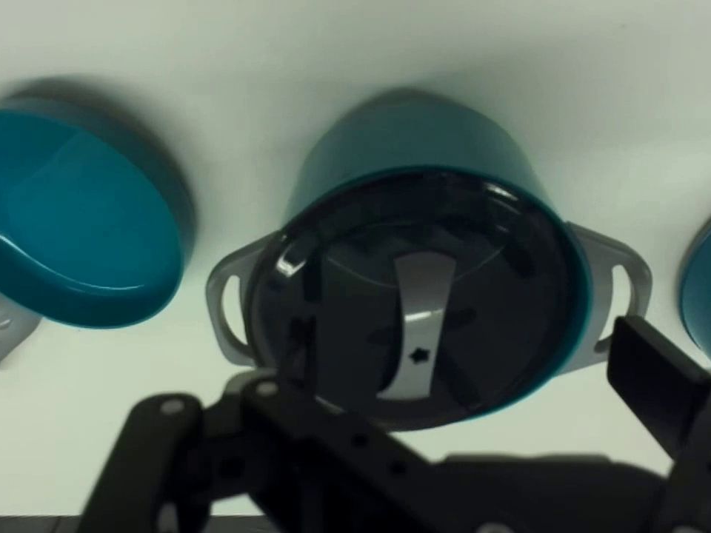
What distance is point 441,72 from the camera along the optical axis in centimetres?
22.1

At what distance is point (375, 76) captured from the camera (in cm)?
22.3

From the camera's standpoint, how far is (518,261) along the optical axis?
0.175 meters

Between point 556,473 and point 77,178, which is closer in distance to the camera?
point 556,473

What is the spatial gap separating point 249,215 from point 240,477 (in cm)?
16.6

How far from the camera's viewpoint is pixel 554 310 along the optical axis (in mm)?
186

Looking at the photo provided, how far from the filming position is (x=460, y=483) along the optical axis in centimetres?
8.0

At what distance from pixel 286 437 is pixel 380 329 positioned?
0.090 metres

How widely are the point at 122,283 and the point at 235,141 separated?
0.103 metres

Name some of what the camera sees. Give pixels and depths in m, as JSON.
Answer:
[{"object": "teal pot", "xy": [412, 132], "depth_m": 0.183}, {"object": "lid", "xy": [421, 310], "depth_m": 0.157}, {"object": "pan", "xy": [56, 215], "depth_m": 0.269}]

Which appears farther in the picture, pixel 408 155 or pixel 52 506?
pixel 52 506

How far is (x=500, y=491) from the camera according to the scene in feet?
0.280

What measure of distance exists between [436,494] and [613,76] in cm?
19.9

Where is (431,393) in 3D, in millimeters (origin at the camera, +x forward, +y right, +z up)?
(199, 28, -47)

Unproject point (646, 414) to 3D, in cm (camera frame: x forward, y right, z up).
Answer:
(13.9, 7.4, -3.8)

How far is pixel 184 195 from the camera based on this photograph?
0.822ft

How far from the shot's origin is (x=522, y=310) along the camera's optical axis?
0.186m

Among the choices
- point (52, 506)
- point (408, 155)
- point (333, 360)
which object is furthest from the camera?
point (52, 506)
